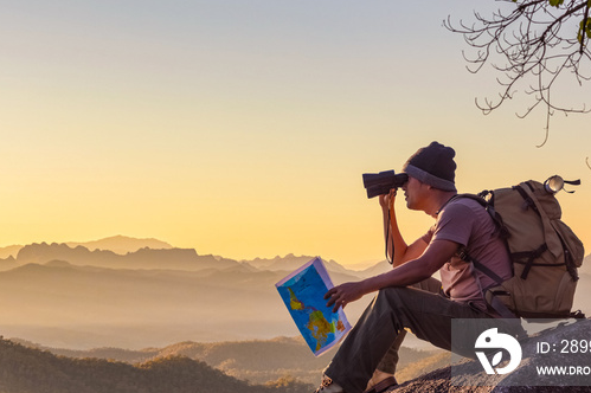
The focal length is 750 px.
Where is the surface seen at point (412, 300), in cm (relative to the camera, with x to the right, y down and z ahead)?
(85, 76, 557)

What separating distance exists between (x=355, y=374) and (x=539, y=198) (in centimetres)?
195

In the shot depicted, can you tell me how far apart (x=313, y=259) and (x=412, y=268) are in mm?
787

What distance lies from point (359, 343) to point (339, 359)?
0.67 feet

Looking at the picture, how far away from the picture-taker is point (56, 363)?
257ft

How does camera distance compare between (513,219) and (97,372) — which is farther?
(97,372)

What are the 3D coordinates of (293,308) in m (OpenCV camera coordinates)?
(-0.02, 0.87, 5.92)

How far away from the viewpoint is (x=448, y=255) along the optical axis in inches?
218

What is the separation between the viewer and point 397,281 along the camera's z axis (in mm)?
5508

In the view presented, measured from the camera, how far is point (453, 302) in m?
5.70

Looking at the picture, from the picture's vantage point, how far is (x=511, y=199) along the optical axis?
592 centimetres

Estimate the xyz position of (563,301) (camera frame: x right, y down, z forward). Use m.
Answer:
(2.02, 0.79, 5.81)

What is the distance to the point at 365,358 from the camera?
5.56m

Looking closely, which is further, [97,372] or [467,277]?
[97,372]

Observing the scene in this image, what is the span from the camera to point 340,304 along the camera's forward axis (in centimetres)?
557

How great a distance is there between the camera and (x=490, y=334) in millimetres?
5685

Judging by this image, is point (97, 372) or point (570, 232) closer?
point (570, 232)

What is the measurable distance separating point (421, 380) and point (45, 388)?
73.5 meters

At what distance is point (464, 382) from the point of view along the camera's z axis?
5.82 metres

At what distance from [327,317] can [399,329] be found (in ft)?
1.83

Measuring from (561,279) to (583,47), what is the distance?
155 inches
